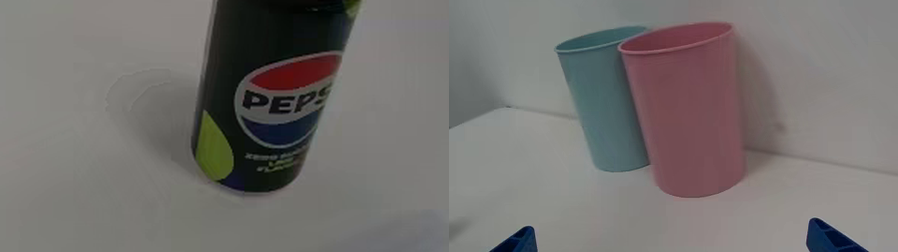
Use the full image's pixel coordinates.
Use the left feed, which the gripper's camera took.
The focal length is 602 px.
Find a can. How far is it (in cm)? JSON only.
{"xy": [283, 57], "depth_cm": 21.0}
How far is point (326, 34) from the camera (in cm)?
20.5
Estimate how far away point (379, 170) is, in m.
0.278
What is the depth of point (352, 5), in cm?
20.3
